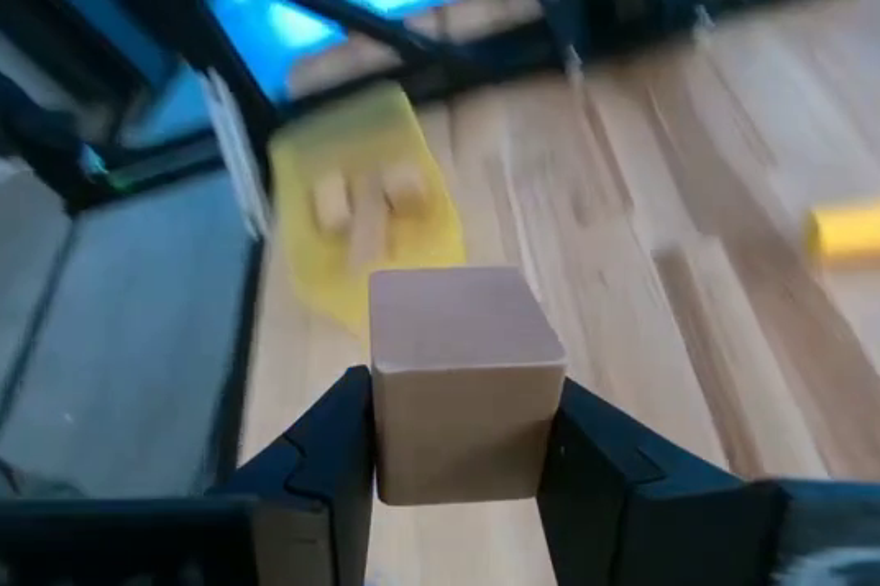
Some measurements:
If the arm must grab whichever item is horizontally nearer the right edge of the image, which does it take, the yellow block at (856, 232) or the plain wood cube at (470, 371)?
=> the yellow block
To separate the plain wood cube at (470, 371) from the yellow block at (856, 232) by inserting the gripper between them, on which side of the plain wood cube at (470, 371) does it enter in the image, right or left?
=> right
